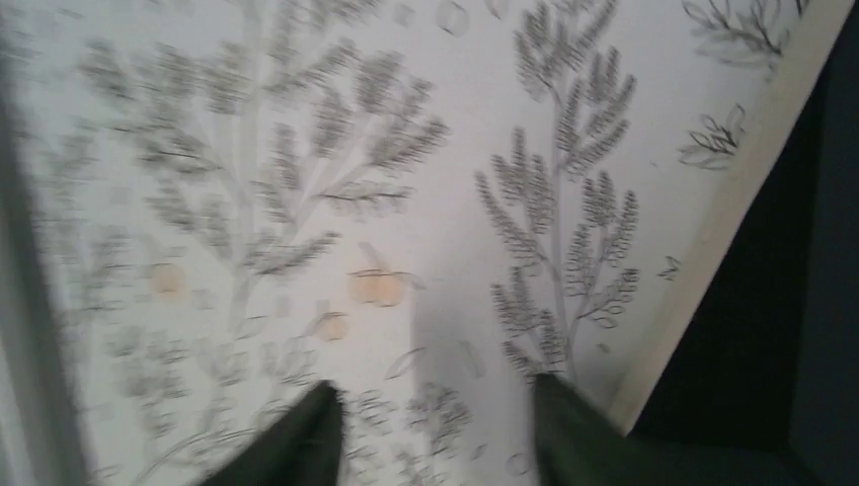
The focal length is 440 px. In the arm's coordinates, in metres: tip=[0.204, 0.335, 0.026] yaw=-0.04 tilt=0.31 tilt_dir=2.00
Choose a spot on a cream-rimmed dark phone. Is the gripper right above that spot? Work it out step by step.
Cream-rimmed dark phone: at (770, 304)
Spot straight below the gripper: (453, 358)
Error right in the image ~ 0.073 m
Error up in the image ~ 0.019 m
Image right, in the arm's axes = (cos(yaw), sin(yaw)) = (cos(-0.04), sin(-0.04)) = (0.999, -0.040)
Image up, in the arm's axes = (-sin(yaw), cos(yaw)) = (0.040, 0.999)
Move = error right * image right + error up * image up = 0.073 * (0.999, -0.040) + 0.019 * (0.040, 0.999) = (0.074, 0.016) m
New position = tip + move = (0.204, 0.335) + (0.074, 0.016) = (0.278, 0.351) m
Distance to move = sqrt(0.074**2 + 0.016**2) = 0.076 m
Lined up (within 0.02 m)? 0.076 >= 0.02, so no
